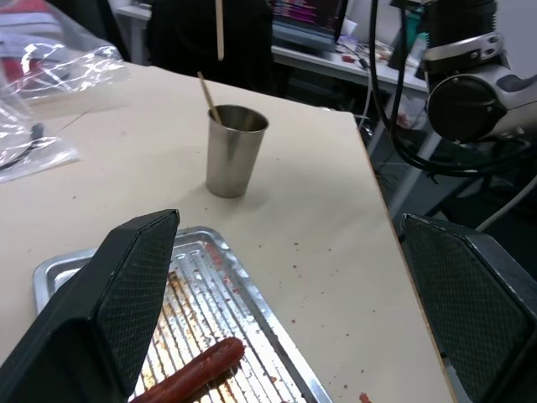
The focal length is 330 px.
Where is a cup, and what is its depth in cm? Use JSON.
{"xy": [236, 153], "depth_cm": 33.7}
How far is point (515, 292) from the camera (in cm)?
6.0
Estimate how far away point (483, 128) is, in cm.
29.2
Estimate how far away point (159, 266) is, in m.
0.086
